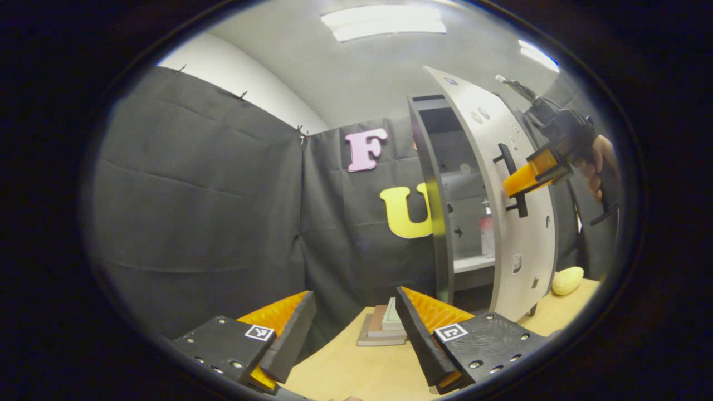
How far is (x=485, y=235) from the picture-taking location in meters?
0.434

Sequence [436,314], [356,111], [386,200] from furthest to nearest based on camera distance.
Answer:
[356,111] > [386,200] > [436,314]

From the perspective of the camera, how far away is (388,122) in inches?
47.18

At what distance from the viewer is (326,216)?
3.605 feet

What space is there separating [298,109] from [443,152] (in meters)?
2.160

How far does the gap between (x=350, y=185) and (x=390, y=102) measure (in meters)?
2.176

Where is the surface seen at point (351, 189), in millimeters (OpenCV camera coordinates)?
(-21, -95, 1115)

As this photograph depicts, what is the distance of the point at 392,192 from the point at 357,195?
0.214 meters

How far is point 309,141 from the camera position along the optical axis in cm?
136.2

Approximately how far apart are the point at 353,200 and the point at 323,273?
549 millimetres

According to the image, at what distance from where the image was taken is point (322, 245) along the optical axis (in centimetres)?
104.5

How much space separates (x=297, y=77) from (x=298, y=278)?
2.574 metres

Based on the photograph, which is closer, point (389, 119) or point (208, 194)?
point (208, 194)

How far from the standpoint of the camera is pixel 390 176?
3.455 feet

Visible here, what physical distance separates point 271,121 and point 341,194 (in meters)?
0.800

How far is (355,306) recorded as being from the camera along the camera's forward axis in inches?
35.64

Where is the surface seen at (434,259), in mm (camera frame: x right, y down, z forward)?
(417, 342, 820)

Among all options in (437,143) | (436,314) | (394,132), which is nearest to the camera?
(436,314)

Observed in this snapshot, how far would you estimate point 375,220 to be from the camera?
1.003m

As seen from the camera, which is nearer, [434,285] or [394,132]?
[434,285]

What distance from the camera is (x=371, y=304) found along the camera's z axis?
2.888ft

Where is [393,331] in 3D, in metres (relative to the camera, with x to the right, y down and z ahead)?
(0.137, 0.513, 0.456)

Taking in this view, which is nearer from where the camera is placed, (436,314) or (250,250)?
(436,314)
